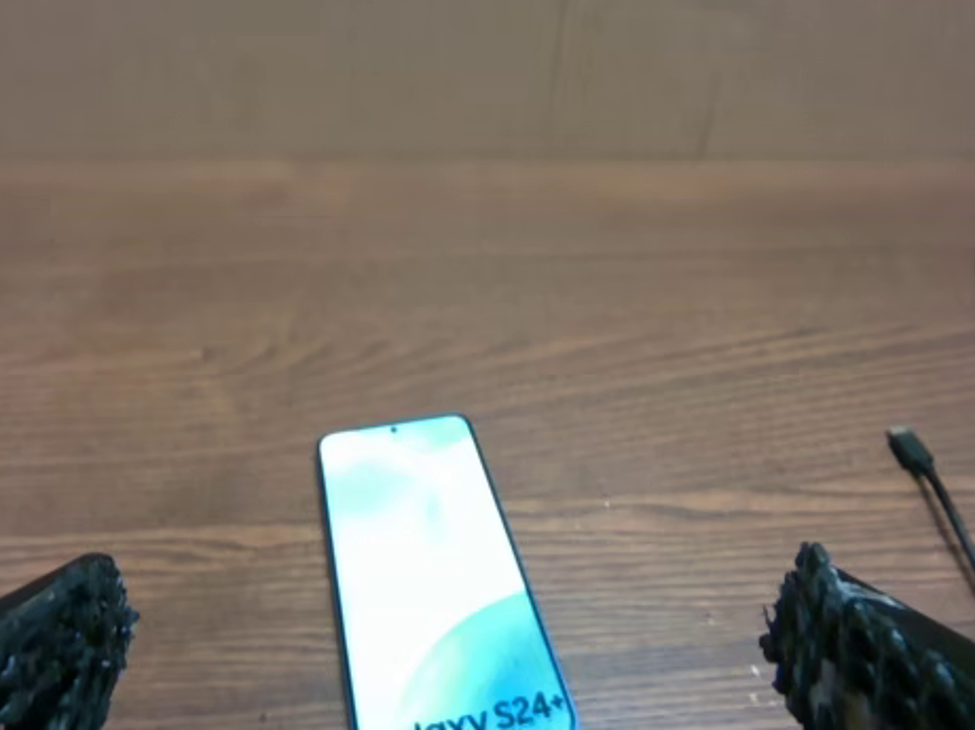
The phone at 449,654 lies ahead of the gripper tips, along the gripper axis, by 11 cm.
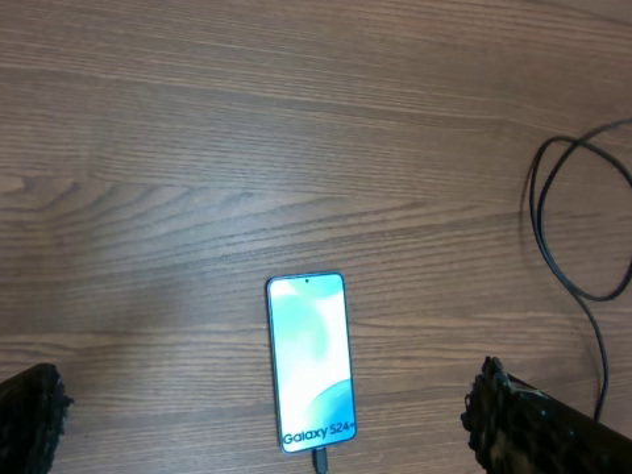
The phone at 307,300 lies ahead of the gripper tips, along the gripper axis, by 26 cm.
